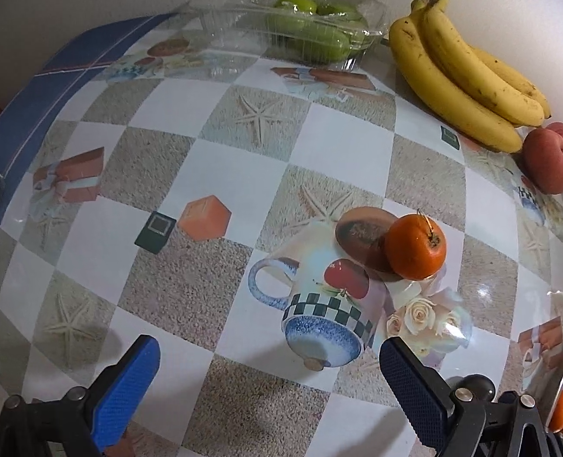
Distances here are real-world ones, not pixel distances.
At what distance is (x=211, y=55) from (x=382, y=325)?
0.278 metres

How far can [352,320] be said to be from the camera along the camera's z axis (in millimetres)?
135

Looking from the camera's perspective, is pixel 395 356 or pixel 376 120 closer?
pixel 395 356

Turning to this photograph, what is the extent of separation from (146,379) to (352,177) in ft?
0.531

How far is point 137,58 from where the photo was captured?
0.747 ft

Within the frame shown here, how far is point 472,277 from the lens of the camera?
0.481 feet

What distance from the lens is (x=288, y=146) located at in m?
0.175

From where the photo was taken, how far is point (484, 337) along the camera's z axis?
132 millimetres

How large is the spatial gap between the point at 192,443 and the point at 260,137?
19.8 cm

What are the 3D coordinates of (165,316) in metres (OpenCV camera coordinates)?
(-0.065, 0.048, 0.131)

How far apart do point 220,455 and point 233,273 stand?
4.18 inches

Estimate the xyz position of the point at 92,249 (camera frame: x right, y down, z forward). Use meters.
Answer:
(-0.125, 0.010, 0.143)

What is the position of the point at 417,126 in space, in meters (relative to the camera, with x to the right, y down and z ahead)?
(0.115, -0.089, 0.192)

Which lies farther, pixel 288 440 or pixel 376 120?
pixel 376 120

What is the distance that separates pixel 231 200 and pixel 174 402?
12.4 cm

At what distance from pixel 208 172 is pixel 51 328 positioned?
15.6 cm

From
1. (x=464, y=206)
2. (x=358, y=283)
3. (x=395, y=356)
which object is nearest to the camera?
(x=395, y=356)

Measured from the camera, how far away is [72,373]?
11.1 centimetres

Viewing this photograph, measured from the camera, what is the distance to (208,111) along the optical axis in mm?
184

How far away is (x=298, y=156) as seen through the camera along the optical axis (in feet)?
0.565

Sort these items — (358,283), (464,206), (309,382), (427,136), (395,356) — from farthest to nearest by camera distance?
(427,136)
(464,206)
(358,283)
(309,382)
(395,356)

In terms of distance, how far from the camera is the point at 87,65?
0.781 feet

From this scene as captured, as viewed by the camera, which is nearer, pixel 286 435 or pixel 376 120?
pixel 286 435
